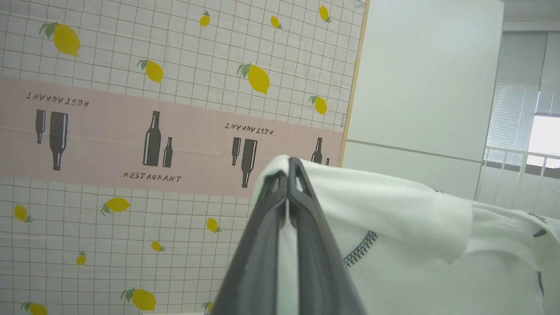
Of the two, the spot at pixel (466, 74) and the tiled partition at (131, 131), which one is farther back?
the spot at pixel (466, 74)

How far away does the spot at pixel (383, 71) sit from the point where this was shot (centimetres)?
approx. 119.5cm

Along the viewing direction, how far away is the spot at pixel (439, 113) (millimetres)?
approx. 1355mm

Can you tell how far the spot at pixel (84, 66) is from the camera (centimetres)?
approx. 63.9cm

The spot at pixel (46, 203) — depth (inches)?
approx. 25.6in

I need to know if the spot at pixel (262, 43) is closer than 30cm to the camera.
no

